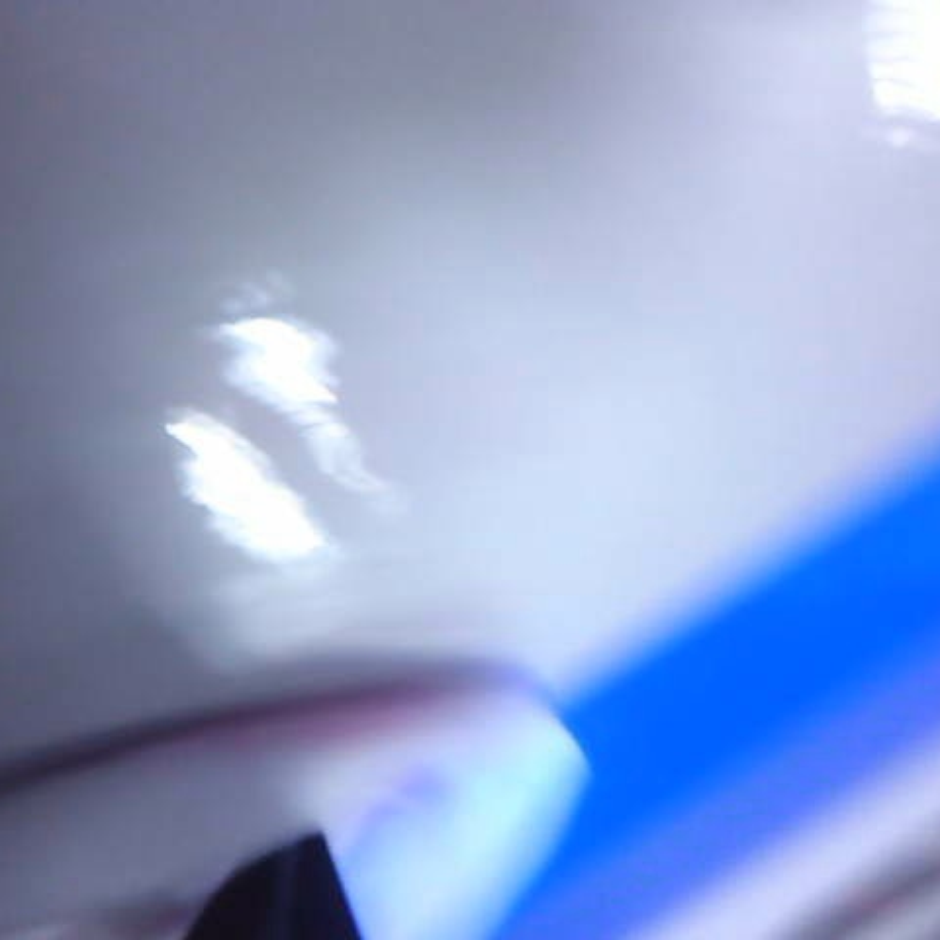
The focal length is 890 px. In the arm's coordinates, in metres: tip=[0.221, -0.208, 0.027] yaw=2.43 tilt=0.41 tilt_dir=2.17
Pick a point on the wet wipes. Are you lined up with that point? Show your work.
Wet wipes: at (324, 803)
Where the gripper would land: (278, 795)
Gap right in the image ≈ 0.005 m
Gap up in the image ≈ -0.005 m
Image right, in the arm's axes = (cos(yaw), sin(yaw)) = (cos(2.43), sin(2.43)) = (-0.757, 0.653)
Image up, in the arm's axes = (-sin(yaw), cos(yaw)) = (-0.653, -0.757)
Move = gap right × image right + gap up × image up = 0.005 × (-0.757, 0.653) + (-0.005) × (-0.653, -0.757) = (-0.001, 0.007) m
Goal = tip + move = (0.221, -0.208) + (-0.001, 0.007) = (0.220, -0.201) m
Length of the move = √((-0.001)² + 0.007²) = 0.007 m
Lined up (within 0.02 m)? 0.007 < 0.02, so yes
